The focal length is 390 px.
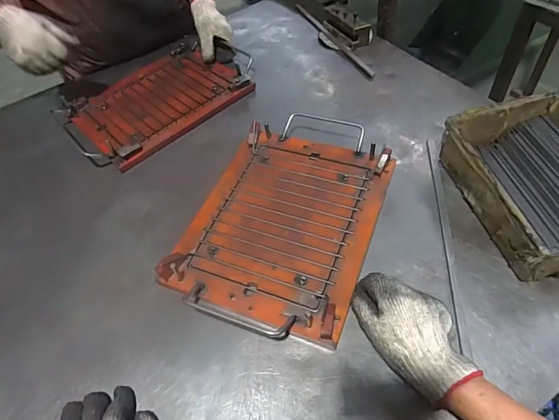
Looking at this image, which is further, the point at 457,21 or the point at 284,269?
the point at 457,21

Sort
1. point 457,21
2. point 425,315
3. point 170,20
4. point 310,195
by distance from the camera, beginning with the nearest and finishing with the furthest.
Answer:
point 425,315, point 310,195, point 170,20, point 457,21

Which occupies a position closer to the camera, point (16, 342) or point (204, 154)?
point (16, 342)

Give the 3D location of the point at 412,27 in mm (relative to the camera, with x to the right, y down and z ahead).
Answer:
(694, -952, 2048)

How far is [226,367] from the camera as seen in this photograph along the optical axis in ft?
1.47

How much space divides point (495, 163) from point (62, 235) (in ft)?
2.16

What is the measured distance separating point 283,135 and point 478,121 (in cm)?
29.4

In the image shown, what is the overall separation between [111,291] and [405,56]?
712 mm

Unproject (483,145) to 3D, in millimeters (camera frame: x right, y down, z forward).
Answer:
(308, -97, 592)

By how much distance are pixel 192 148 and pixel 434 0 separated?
1.81 metres

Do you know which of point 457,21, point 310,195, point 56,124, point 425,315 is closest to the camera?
point 425,315

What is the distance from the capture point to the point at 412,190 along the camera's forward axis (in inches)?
22.79

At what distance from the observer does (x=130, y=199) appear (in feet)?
2.04

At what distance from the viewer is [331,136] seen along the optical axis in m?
0.65

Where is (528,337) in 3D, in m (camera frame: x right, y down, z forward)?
(0.279, 0.143, 0.440)

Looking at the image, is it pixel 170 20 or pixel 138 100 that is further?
pixel 170 20

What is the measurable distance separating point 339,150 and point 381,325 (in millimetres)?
302

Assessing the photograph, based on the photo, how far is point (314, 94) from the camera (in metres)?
0.73

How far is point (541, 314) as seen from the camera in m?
0.45

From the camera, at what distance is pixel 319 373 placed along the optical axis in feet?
1.44

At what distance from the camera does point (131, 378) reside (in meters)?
0.45

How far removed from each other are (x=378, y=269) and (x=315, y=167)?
19.1cm

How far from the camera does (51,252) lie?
23.33 inches
